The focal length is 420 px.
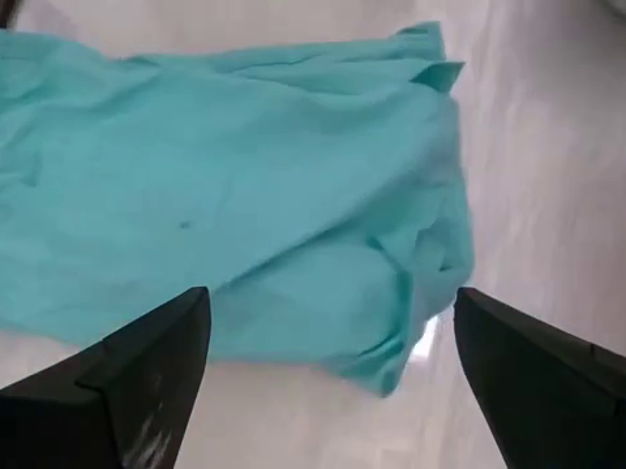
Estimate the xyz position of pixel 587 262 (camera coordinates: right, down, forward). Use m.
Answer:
(0.219, 0.022, 0.346)

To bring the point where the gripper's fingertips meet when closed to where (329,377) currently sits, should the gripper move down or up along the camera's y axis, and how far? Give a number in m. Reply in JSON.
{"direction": "down", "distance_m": 0.094}

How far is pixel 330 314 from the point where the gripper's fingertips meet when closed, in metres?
0.20

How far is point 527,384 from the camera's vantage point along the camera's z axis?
7.8 cm

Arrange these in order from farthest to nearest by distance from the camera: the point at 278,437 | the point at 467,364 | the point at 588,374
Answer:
the point at 278,437 → the point at 467,364 → the point at 588,374

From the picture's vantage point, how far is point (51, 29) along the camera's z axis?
0.40 m

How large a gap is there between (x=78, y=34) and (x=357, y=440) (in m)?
0.45

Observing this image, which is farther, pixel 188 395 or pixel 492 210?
pixel 492 210

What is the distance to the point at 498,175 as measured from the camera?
36.4cm

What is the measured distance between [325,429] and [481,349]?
0.876 ft

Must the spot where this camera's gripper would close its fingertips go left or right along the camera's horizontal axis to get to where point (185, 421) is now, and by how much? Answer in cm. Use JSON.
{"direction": "left", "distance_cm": 3.2}

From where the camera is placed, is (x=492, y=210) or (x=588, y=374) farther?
(x=492, y=210)

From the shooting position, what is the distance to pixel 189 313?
86 mm

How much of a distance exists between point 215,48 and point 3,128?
19.8 centimetres

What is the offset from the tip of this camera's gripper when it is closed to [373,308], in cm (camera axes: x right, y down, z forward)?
(3.8, 3.4, 19.8)

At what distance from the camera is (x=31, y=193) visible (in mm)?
341

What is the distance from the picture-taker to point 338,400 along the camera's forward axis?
0.33m

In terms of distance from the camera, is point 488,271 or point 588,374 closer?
point 588,374

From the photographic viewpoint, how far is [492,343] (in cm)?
8.9

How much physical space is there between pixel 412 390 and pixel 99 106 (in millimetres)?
340

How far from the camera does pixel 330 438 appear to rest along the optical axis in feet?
1.07

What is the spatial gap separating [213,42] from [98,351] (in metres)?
0.39

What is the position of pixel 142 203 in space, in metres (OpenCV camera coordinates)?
(-0.142, -0.026, 0.346)

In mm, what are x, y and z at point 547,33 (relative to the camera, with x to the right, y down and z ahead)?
(209, -180, 387)

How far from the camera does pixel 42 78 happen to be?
34.5 cm

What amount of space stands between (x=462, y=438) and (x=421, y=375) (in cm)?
5.3

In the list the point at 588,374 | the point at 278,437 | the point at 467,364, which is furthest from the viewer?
the point at 278,437
